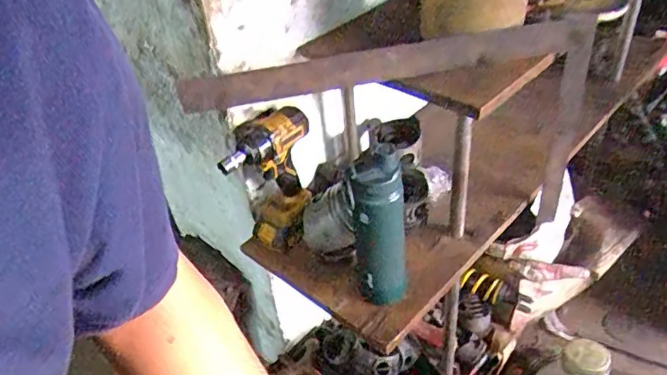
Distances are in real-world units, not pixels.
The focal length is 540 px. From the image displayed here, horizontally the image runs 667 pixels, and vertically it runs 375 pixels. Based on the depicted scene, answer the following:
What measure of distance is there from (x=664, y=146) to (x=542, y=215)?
1152 mm

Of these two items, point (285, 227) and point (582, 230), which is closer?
point (285, 227)

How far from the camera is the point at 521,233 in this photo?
3.798ft

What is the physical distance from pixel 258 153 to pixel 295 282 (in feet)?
0.80

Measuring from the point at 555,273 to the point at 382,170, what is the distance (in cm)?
75.7

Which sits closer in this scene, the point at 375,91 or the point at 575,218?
the point at 375,91

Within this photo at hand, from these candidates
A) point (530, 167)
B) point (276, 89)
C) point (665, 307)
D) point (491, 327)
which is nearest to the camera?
point (276, 89)

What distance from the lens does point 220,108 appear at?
85.4 cm

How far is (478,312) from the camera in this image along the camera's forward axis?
1.31 meters

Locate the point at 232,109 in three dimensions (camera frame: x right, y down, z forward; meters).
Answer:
(-0.157, -0.121, 0.834)

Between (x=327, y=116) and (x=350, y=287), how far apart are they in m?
0.35

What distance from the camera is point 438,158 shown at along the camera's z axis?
41.89 inches

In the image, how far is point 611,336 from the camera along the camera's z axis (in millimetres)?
1512

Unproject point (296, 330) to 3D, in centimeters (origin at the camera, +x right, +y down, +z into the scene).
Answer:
(-9.0, 34.6, 129.8)

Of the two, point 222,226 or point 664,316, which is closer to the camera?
point 222,226

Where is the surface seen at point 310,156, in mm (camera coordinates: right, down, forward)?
(-49, -66, 1149)

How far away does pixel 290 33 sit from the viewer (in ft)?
2.94

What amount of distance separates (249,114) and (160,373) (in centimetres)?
58.5

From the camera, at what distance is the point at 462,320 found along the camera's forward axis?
132.6 cm

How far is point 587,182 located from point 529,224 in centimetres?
128.6

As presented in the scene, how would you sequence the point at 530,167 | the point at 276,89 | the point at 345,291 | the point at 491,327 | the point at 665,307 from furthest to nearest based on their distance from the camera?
the point at 665,307 → the point at 491,327 → the point at 530,167 → the point at 345,291 → the point at 276,89

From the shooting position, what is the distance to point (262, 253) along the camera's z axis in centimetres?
98.3

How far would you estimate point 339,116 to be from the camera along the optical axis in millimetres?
1032
